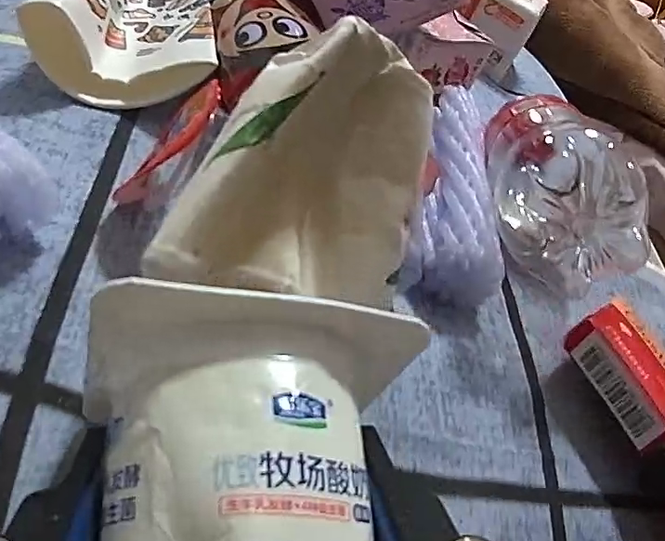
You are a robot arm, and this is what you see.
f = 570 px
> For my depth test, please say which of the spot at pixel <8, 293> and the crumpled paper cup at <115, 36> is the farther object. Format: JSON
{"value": "crumpled paper cup at <115, 36>"}
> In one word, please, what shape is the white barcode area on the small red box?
Rectangular
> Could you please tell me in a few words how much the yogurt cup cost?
Can't tell from the photo.
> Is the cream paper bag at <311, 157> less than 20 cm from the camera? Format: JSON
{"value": true}
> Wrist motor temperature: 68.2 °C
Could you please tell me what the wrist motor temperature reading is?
The wrist motor temperature reads 68.2 °C.
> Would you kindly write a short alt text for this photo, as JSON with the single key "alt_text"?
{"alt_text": "A white yogurt cup in front of a crumpled cream paper item, with a clear plastic bottle and other packaging on a blue-grey surface with dark lines."}
